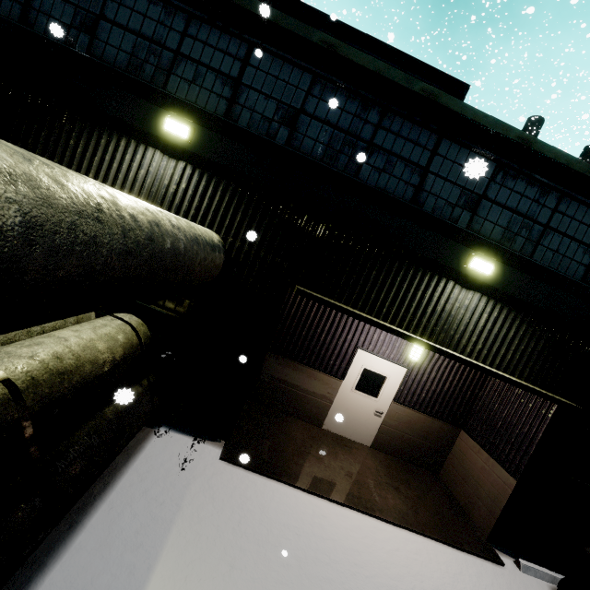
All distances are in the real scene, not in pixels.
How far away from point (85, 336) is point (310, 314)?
16.4 ft

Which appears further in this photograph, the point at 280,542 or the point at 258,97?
the point at 258,97

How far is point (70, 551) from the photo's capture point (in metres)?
3.28

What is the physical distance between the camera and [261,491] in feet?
17.1

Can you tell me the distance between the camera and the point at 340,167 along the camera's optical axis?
5652mm

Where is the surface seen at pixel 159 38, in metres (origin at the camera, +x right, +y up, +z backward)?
(-2.45, 4.63, -5.32)

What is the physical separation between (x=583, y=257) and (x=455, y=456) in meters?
5.80

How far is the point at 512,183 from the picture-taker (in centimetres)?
577

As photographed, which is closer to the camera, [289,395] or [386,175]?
[386,175]

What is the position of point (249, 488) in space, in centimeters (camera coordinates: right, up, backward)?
(-80, -339, -518)

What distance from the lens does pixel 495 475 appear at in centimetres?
682

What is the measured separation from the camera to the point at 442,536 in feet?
19.5

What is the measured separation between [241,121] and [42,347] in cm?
478

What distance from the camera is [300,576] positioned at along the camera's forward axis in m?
4.06

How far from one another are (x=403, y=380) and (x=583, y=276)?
14.7ft

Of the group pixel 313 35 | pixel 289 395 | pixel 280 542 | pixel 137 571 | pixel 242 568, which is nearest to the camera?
pixel 137 571

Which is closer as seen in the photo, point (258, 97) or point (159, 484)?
point (159, 484)

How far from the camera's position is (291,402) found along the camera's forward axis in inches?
318

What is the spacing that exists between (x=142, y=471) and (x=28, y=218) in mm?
4693

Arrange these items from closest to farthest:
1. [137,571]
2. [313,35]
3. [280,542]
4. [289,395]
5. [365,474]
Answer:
[137,571], [280,542], [313,35], [365,474], [289,395]

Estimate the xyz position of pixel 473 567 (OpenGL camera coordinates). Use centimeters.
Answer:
(338, -517, -559)

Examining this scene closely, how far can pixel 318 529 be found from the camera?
16.2ft

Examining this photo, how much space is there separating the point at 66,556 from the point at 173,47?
7645 millimetres
